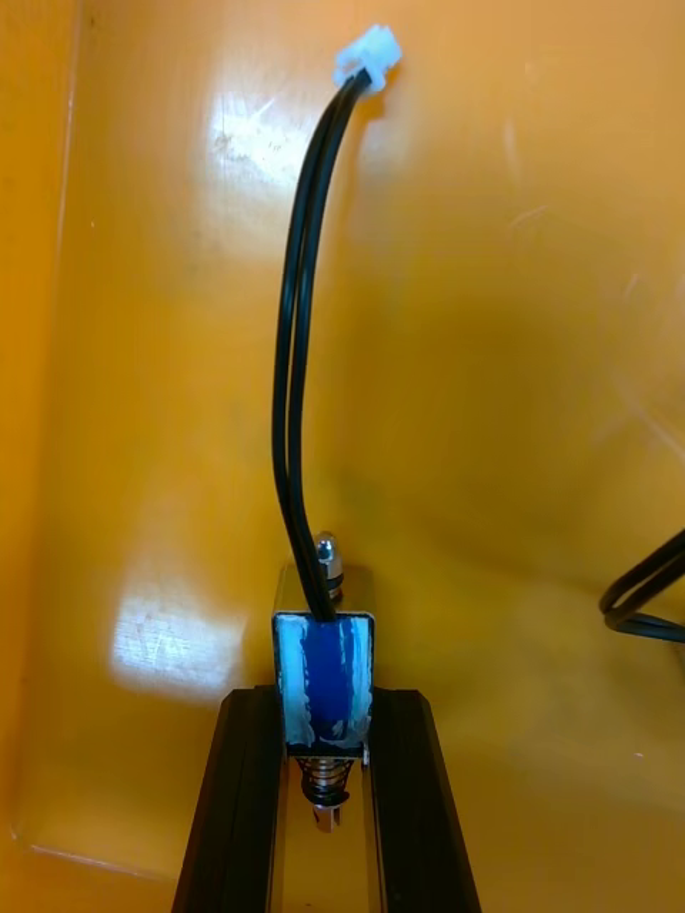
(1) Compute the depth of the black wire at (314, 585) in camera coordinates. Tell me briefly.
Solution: I'd estimate 8.6 centimeters.
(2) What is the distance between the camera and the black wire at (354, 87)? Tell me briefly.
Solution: I'd estimate 7.4 centimeters.
